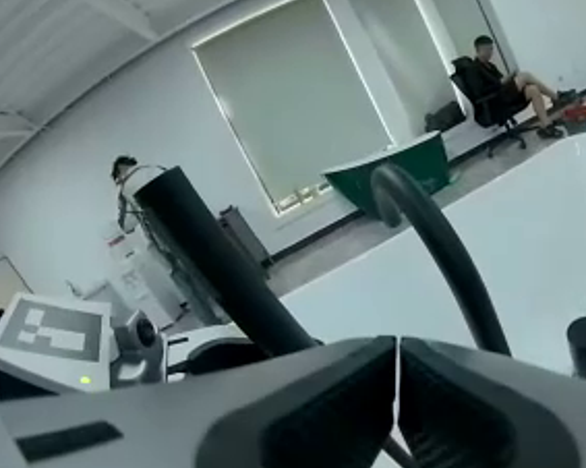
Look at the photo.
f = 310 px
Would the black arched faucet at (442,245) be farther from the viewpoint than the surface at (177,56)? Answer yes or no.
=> no
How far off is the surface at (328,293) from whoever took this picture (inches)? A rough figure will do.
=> 38 inches
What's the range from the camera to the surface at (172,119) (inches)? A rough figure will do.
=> 136 inches
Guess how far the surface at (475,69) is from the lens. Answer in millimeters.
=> 2581 millimeters
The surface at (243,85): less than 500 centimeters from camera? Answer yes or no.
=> yes
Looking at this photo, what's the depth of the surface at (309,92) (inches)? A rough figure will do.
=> 130 inches
